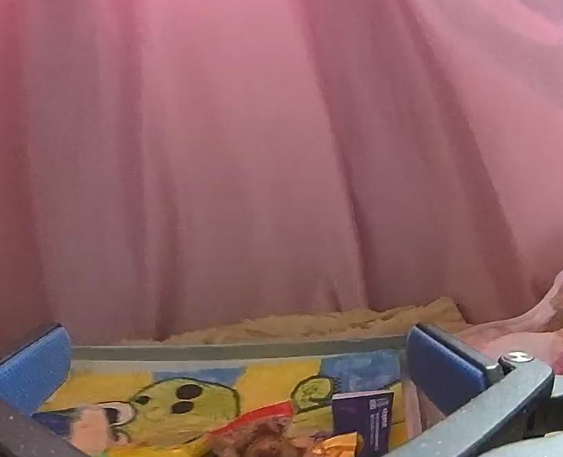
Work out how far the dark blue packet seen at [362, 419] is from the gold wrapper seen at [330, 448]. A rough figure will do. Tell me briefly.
Approximately 62 mm.
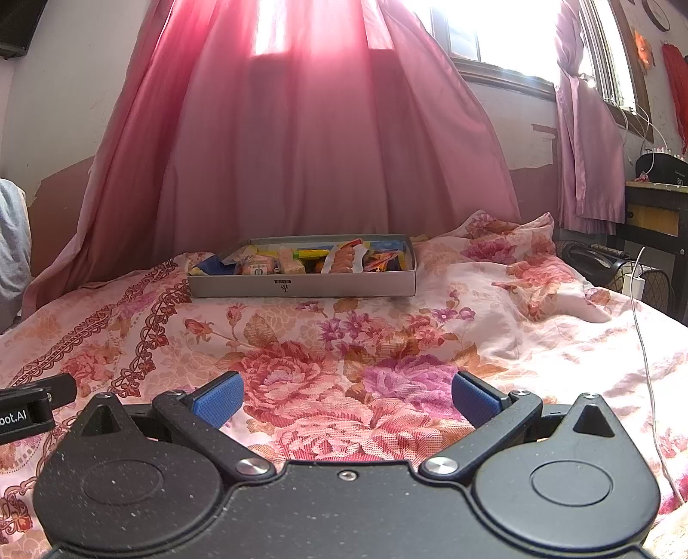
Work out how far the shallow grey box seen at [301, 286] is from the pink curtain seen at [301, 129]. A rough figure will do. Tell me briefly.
Approximately 458 mm.
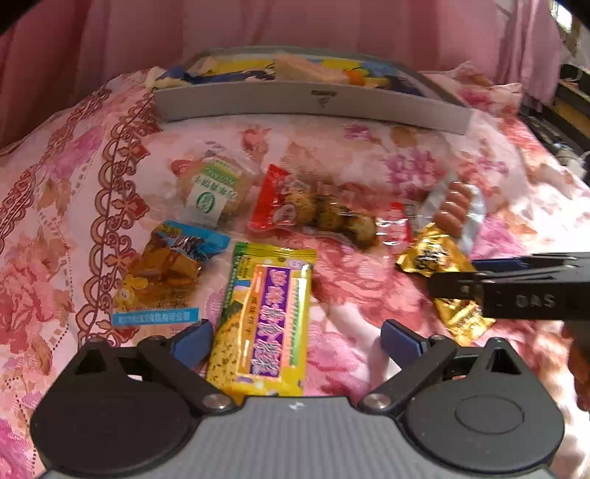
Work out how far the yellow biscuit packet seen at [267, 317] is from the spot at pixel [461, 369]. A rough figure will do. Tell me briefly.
Approximately 105 mm.
